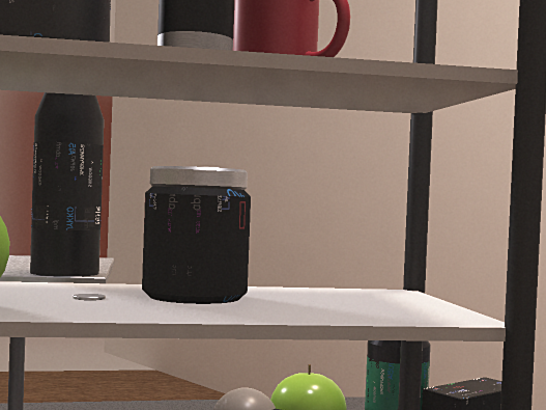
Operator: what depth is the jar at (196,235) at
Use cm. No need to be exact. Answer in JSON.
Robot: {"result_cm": 57}
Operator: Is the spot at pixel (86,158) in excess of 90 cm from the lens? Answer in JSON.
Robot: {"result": false}
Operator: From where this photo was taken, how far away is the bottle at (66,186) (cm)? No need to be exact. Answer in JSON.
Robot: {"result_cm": 69}
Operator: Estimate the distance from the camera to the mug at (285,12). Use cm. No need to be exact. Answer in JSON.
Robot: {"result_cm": 62}
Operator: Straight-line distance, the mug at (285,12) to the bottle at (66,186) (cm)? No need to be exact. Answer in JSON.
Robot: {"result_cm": 24}
